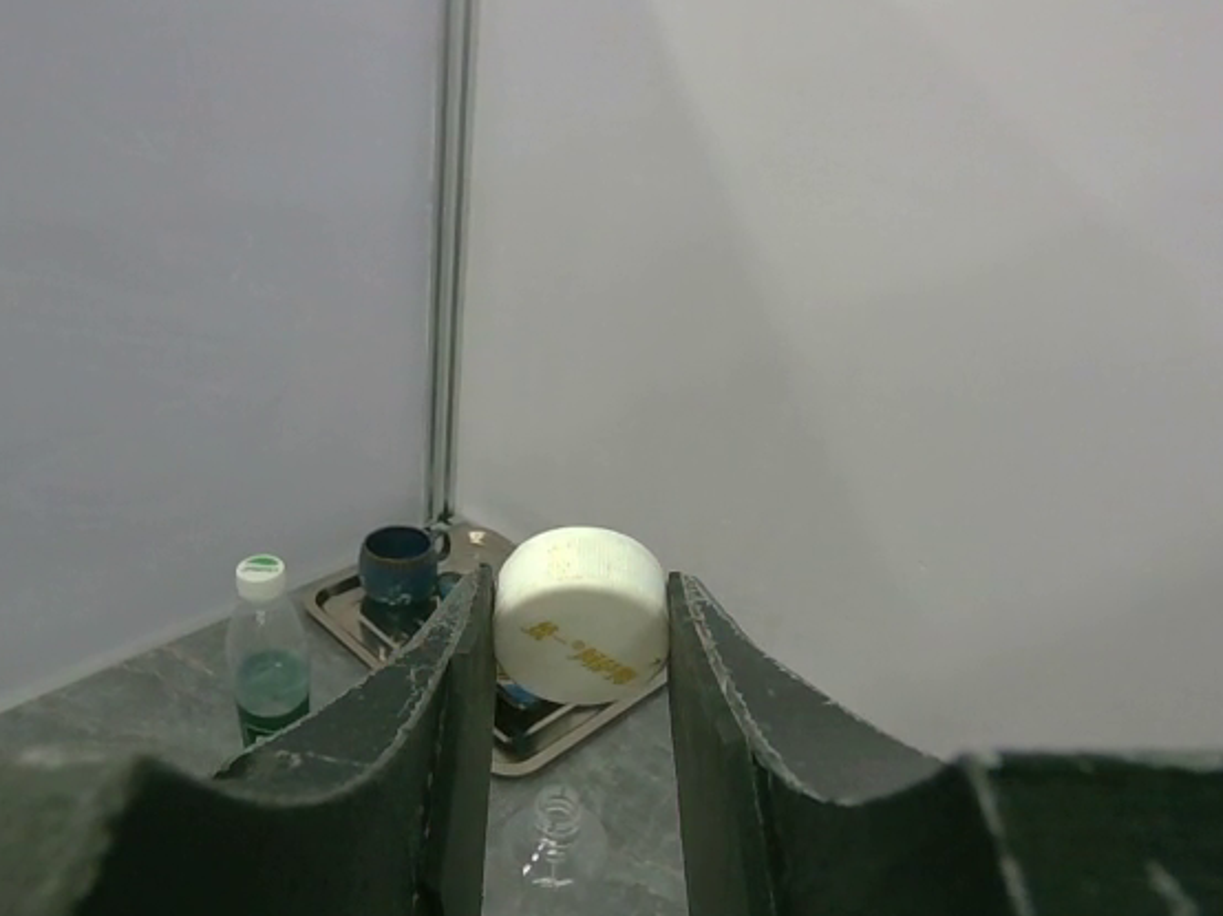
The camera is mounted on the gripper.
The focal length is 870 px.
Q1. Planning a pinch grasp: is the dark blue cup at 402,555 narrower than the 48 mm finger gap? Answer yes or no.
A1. No

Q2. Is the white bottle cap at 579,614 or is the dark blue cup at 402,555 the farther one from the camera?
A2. It's the dark blue cup.

